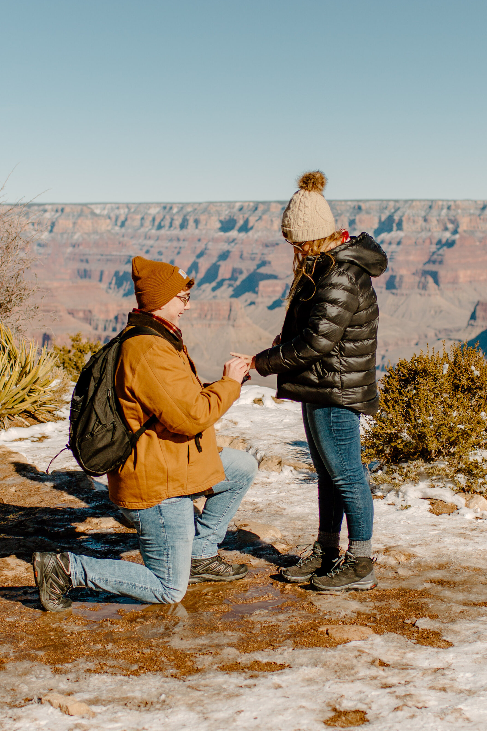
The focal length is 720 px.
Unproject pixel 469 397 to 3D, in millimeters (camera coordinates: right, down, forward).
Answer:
(2045, 282, 6541)

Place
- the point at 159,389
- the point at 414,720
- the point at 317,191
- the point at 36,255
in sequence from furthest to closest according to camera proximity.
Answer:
the point at 36,255, the point at 317,191, the point at 159,389, the point at 414,720

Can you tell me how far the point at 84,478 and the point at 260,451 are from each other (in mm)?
1881

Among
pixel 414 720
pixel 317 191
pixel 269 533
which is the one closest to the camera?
pixel 414 720

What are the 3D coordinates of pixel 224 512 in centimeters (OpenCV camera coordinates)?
(-11, 85, 422)

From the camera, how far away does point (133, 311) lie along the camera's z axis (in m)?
3.53

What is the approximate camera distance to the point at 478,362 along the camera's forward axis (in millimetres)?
6708

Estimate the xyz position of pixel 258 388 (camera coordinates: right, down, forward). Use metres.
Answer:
(0.23, 0.36, 11.47)

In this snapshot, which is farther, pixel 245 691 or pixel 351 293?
pixel 351 293

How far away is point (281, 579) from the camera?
435 centimetres

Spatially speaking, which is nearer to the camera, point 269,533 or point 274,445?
point 269,533

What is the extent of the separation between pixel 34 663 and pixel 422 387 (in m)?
4.06

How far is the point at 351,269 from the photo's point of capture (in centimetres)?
380

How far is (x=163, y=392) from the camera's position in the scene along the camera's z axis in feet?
10.8

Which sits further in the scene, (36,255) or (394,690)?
(36,255)

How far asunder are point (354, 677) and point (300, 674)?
23 centimetres

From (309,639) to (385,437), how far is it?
3.19m

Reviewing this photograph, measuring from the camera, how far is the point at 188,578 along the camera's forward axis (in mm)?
3712

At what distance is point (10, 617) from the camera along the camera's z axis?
3798 mm

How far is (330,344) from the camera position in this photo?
149 inches

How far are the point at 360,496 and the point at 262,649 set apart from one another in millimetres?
1038

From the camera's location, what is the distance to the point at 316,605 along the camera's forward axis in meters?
3.95

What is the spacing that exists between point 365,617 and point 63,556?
157cm
